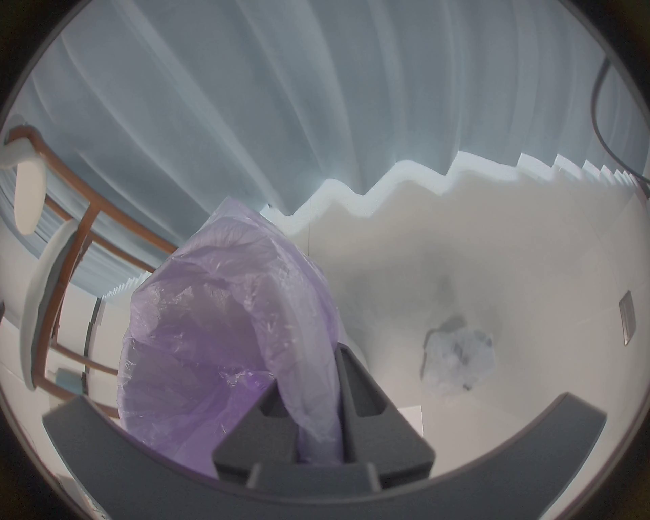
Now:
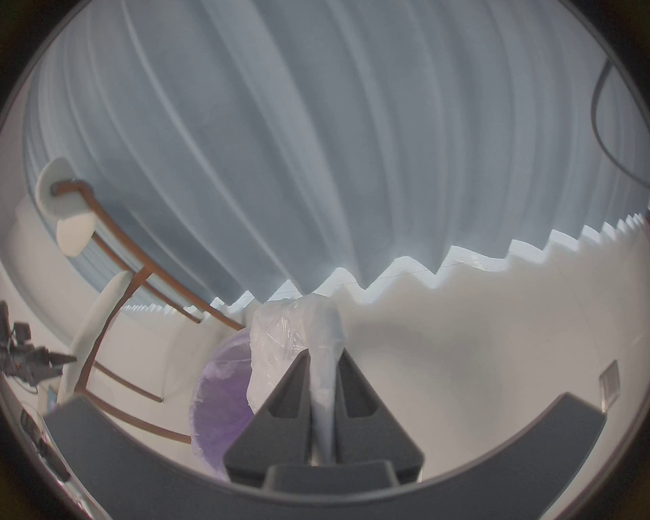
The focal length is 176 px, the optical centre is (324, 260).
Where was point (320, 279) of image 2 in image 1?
[307, 193]
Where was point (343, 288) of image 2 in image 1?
[334, 203]
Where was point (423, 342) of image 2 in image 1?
[444, 250]
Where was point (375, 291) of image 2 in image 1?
[374, 200]
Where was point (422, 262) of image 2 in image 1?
[428, 165]
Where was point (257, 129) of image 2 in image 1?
[224, 8]
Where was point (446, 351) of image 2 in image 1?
[472, 259]
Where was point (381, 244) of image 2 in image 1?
[379, 137]
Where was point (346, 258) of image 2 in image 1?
[337, 157]
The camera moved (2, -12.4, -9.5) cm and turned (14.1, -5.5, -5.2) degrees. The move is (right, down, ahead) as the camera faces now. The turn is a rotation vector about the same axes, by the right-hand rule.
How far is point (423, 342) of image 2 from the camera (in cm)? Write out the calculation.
Match in image 1: (444, 250)
Lens distortion: too large to triangulate
Depth ≈ 36.8 cm
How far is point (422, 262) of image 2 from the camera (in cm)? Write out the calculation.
Match in image 1: (428, 165)
Lens distortion: too large to triangulate
Depth ≈ 48.0 cm
